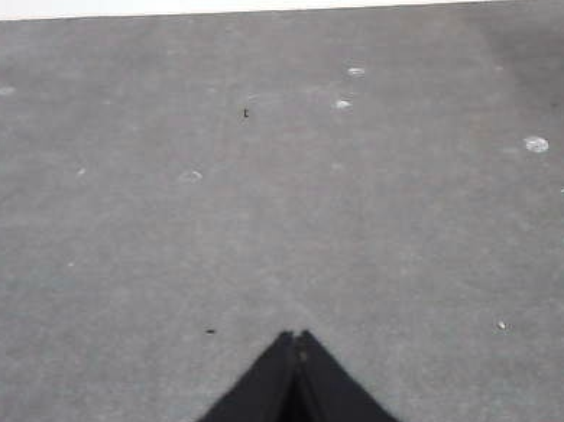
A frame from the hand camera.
How distant is the spot at pixel column 156, row 46 from the spot at pixel column 339, row 61 (mm)? Just the number.
188

Depth of the spot at pixel column 339, row 61 from the viewer (mm)? Just the number.
597

Between the spot at pixel column 132, row 35 and the spot at pixel column 337, row 260, how far is it (mm)? Just the number.
440

Hey, which is nearer the camera, the spot at pixel column 337, row 260 or the spot at pixel column 245, row 78?
spot at pixel column 337, row 260

How far into the scene is the spot at pixel column 156, row 46, counting from the camera (mm)? Just the number.
657

Is the spot at pixel column 78, row 179 set back farther from the camera than the spot at pixel column 401, row 281? Reply YES or NO.
YES

So how far away from us is the spot at pixel column 132, row 35 in this picture (mm)? Just the number.
688

